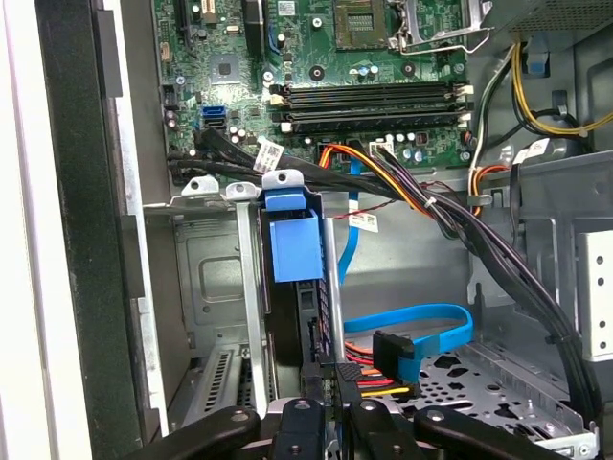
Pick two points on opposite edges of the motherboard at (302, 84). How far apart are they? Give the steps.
True span ≈ 23.9 cm
Edges: (162, 84), (465, 84)
Span in the image = 465 − 162 = 303 px
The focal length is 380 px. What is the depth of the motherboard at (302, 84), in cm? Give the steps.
Depth = focal length × true span / span in the image = 380 × 23.9 / 303 = 30.0 cm
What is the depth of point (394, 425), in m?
0.099
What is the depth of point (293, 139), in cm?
29.7
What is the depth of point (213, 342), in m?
0.311
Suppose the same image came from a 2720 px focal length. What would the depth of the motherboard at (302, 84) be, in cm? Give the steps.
Depth = focal length × true span / span in the image = 2720 × 23.9 / 303 = 214.5 cm
